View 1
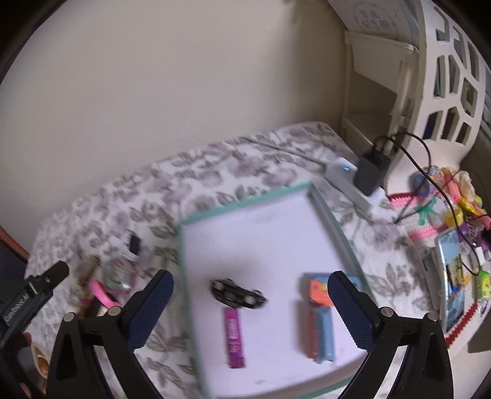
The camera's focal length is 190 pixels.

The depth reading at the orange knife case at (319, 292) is 0.205 m.
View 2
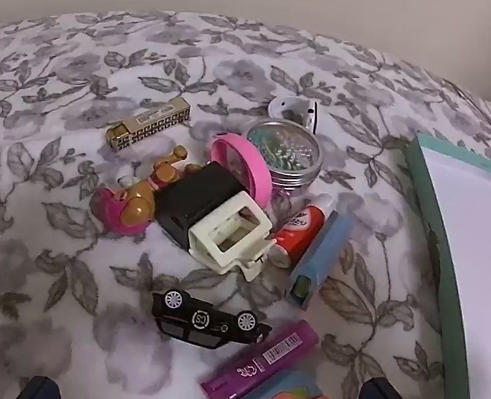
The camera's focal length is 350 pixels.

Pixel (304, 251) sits 0.244 m from the camera.
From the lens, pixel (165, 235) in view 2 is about 0.255 m away.
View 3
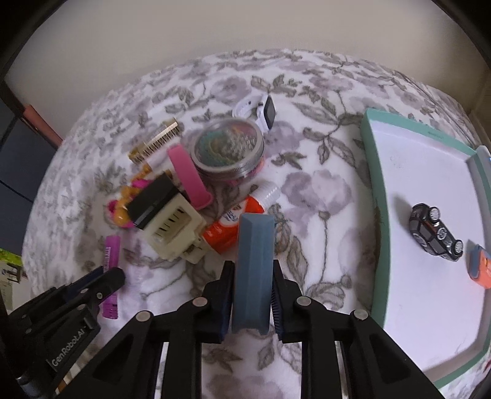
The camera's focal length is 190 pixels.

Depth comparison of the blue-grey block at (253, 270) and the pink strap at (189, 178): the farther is the pink strap.
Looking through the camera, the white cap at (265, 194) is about 0.158 m away.
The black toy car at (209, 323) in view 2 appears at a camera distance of 0.190 m.
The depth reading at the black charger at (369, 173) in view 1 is 0.234 m.
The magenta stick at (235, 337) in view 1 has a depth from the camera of 0.200 m.
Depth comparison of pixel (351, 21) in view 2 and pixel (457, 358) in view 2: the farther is pixel (351, 21) in view 2.
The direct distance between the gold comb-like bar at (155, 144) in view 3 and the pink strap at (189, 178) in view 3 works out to 0.123 m.
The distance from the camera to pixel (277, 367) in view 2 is 0.195 m.
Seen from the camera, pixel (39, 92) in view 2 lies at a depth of 0.356 m.
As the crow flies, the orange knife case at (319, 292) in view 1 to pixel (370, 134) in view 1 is 0.443 m.
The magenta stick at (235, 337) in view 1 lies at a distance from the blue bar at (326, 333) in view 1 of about 0.110 m.
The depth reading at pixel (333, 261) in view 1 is 0.245 m.
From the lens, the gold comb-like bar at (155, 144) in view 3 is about 0.216 m away.
